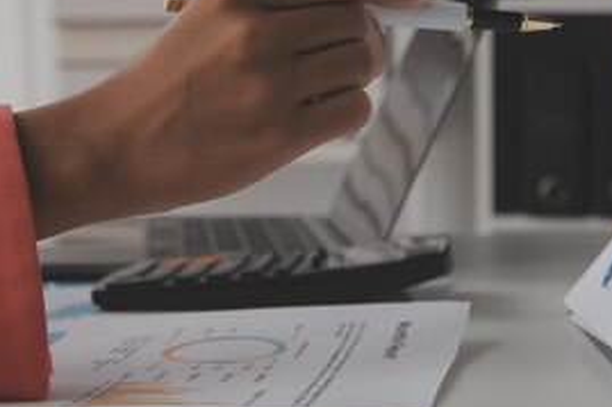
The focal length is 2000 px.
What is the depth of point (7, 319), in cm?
60.7
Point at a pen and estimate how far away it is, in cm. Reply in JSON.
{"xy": [394, 14], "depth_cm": 68.3}
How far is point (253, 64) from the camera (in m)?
0.658
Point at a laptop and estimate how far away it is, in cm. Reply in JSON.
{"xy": [374, 148], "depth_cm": 102.2}
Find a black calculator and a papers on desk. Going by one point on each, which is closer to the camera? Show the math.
Black calculator: at (276, 278), depth ≈ 74.9 cm
Papers on desk: at (246, 360), depth ≈ 65.1 cm
Compare the depths: 65.1 < 74.9
Closer to the camera: papers on desk
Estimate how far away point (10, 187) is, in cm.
61.5
